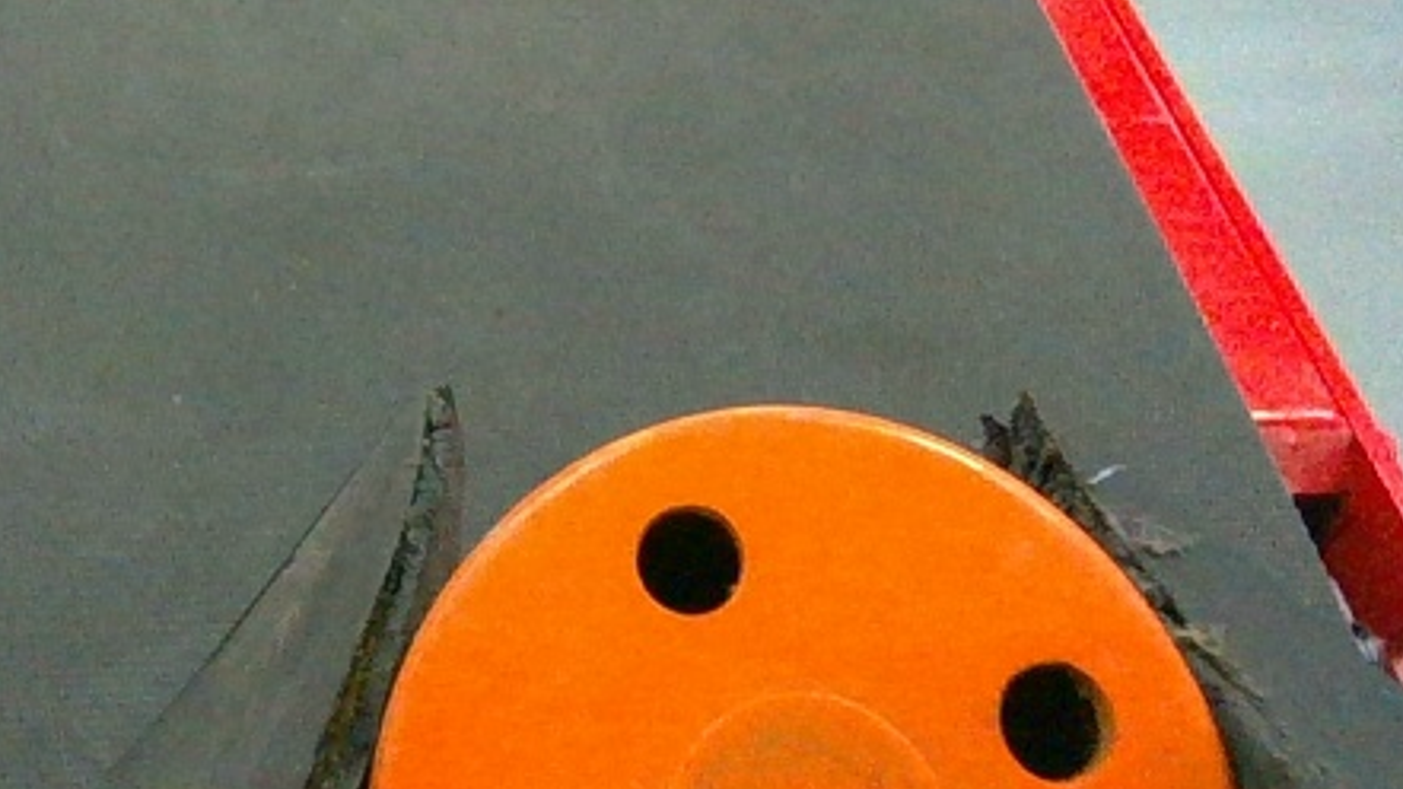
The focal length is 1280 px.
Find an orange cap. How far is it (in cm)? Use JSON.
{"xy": [812, 695], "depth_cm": 6.9}
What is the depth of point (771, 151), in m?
0.417
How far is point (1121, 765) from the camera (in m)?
0.068
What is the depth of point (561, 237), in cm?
38.0
